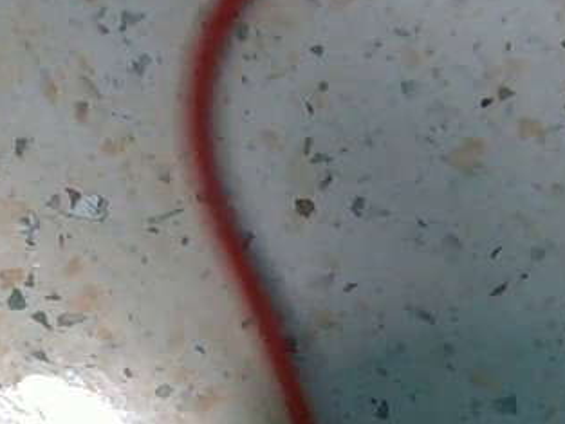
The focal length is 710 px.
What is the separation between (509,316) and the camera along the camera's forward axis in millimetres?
85

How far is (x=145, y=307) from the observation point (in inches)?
3.60

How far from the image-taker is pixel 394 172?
8.6cm

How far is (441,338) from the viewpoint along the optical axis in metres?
0.086

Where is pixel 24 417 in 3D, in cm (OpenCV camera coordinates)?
(-3.5, 2.8, 9.5)

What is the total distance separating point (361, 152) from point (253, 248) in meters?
0.018

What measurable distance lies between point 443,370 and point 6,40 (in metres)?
0.068

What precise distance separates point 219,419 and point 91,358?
0.061 feet

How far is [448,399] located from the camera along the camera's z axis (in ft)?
0.283

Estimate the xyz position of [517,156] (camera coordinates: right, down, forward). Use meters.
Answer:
(0.028, -0.007, 0.084)

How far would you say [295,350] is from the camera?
0.292 feet

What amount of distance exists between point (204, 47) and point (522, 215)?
4.3cm

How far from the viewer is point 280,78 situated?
0.286 feet

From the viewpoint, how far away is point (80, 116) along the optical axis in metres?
0.091

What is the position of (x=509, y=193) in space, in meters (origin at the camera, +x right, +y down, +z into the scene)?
(0.027, -0.002, 0.084)

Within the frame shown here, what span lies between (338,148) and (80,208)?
3.4cm

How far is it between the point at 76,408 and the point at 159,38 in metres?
0.049

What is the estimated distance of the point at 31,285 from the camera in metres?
0.094
